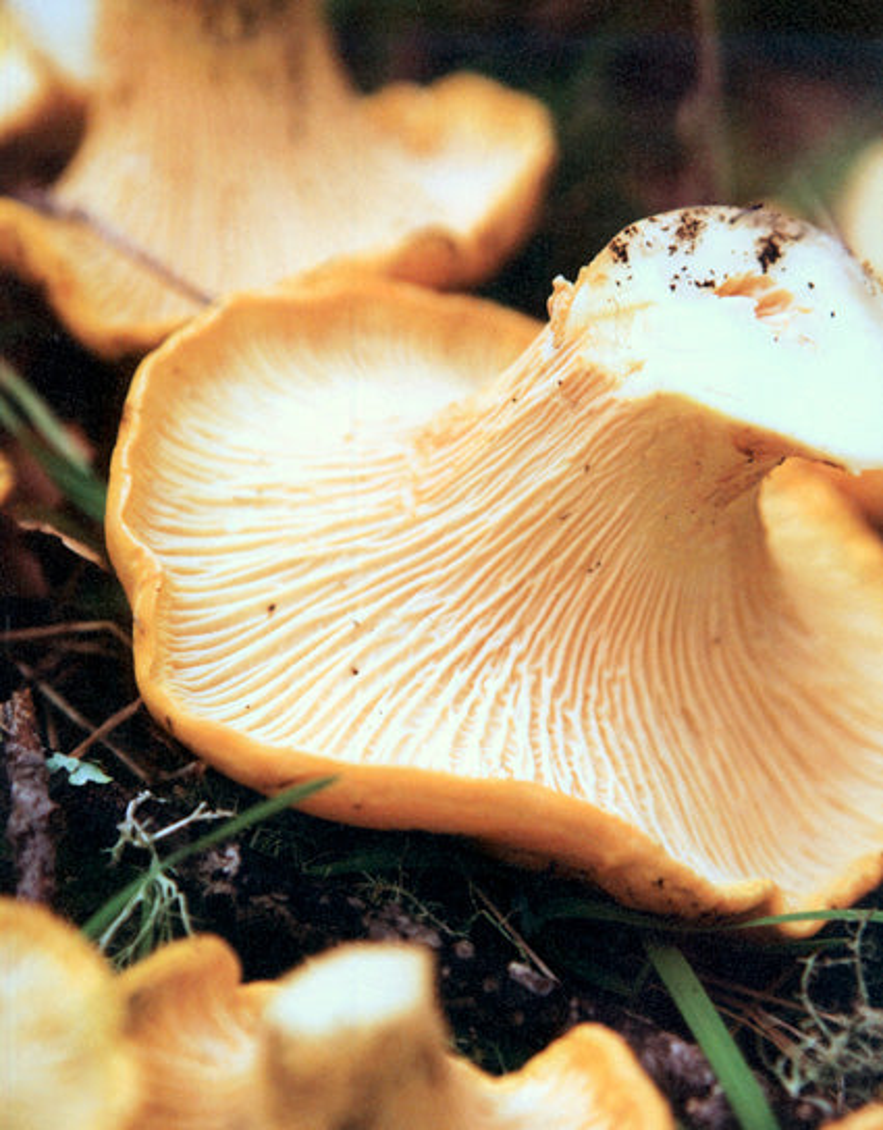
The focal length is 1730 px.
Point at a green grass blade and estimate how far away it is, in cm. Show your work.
Pixel: (196, 848)
Opposite edges: (82, 927), (331, 777)
Size in pixels = √((331 - 82)² + (927 - 777)²) = 291 px
Real size ≈ 2.7 cm
Depth = focal length × real size / size in pixels = 1730 × 2.7 / 291 = 16.1 cm
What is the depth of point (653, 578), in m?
0.188
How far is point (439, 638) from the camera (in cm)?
18.5
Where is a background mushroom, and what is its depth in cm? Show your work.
Pixel: (350, 1054)
Opposite edges: (129, 1020), (661, 1099)
Size in pixels = √((661 - 129)² + (1099 - 1020)²) = 538 px
Real size ≈ 4.5 cm
Depth = focal length × real size / size in pixels = 1730 × 4.5 / 538 = 14.5 cm
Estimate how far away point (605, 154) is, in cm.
28.0
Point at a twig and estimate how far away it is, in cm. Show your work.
Pixel: (113, 241)
Opposite edges: (19, 192), (212, 300)
Size in pixels = √((212 - 19)² + (300 - 192)²) = 221 px
Real size ≈ 3.1 cm
Depth = focal length × real size / size in pixels = 1730 × 3.1 / 221 = 24.3 cm
